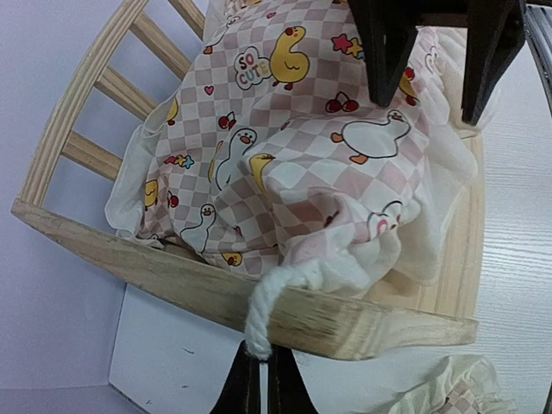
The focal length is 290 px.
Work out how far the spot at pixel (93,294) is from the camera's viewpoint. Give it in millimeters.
473
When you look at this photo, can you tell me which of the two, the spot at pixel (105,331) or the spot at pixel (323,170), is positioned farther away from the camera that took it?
spot at pixel (105,331)
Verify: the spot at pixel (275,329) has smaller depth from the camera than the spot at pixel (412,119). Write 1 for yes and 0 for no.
1
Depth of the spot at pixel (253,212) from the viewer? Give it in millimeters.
228
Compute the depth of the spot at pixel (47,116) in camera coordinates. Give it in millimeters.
373
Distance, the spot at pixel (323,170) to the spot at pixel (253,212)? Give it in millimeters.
85
